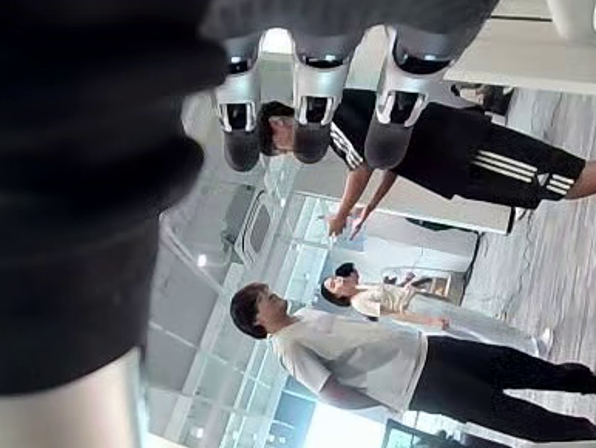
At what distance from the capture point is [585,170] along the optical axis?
1.270 m

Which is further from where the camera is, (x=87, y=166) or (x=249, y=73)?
(x=249, y=73)

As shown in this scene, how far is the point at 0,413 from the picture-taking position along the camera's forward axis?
0.060m

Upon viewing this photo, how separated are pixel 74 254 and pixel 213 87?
0.030 metres

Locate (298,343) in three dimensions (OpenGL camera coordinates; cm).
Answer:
(0.1, -40.3, -155.9)

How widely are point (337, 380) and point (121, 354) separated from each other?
1556mm

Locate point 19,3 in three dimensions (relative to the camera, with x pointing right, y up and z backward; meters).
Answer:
(-0.027, 0.021, -0.044)

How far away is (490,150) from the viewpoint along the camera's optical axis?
126.0 cm

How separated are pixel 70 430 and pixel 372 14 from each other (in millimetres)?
84

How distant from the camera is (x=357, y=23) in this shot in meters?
0.087

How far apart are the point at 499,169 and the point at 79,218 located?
4.340ft

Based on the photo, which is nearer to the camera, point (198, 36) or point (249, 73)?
point (198, 36)

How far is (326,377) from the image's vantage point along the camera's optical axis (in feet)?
4.983

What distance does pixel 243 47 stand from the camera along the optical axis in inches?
5.14

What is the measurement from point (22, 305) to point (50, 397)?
0.63 inches

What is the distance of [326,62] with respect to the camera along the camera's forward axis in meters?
0.149

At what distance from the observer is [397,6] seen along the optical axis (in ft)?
0.280

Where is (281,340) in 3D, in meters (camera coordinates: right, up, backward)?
(-0.056, -0.399, -1.578)

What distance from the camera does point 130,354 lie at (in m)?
0.070

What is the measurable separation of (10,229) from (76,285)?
0.011m
